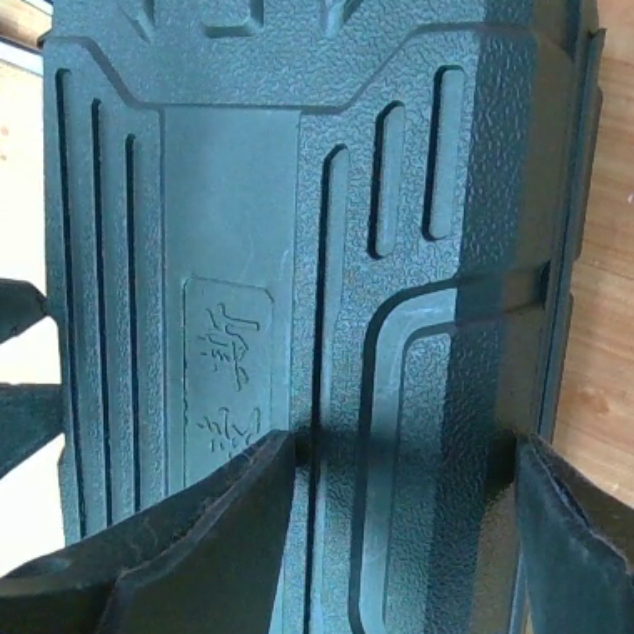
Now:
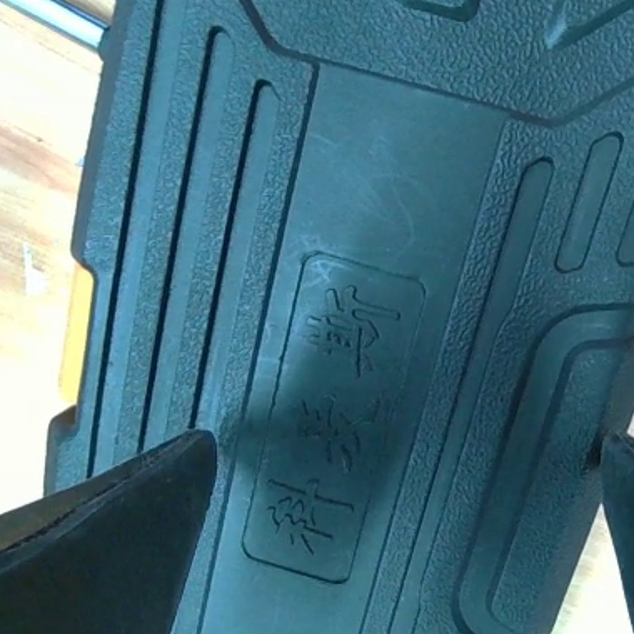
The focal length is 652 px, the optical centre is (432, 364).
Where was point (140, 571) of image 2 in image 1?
on the gripper
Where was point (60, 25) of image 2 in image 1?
hidden
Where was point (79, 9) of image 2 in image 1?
hidden
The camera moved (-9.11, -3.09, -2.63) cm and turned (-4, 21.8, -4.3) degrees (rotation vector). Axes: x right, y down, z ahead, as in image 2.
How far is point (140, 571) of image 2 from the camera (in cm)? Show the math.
Match in image 1: it moves with the camera, so can't triangulate
Depth by eye ≈ 11.4 cm
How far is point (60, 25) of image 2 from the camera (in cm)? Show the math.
Match in image 1: hidden, so can't triangulate
Depth by eye ≈ 19.7 cm
